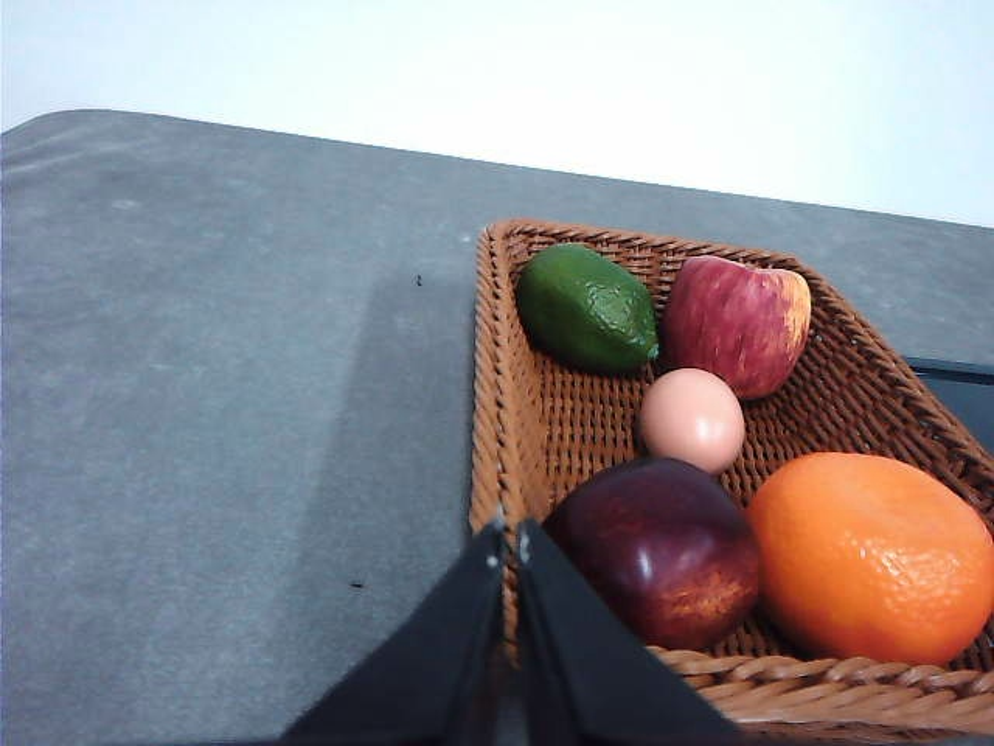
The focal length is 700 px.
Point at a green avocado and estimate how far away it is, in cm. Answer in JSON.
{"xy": [589, 305], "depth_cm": 35.0}
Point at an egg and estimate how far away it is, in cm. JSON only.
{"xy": [691, 417], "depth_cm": 29.3}
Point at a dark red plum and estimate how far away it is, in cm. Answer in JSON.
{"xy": [663, 547], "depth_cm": 20.0}
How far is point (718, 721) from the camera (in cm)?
7.1
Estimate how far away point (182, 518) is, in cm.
26.7
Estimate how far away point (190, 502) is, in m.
0.275
